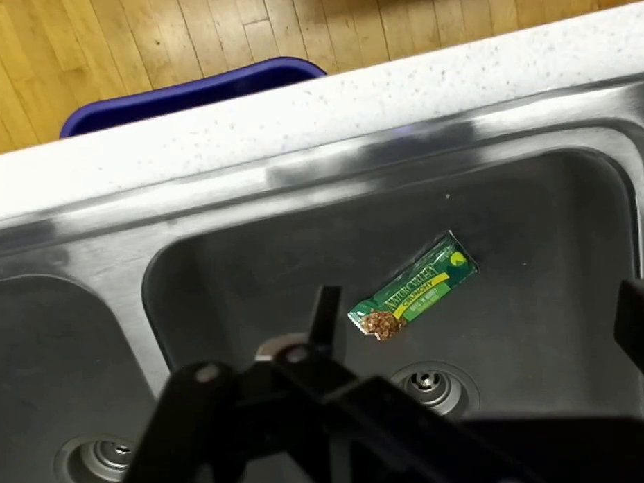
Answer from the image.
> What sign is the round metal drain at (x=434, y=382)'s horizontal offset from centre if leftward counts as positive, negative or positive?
negative
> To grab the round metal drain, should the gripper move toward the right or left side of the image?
right
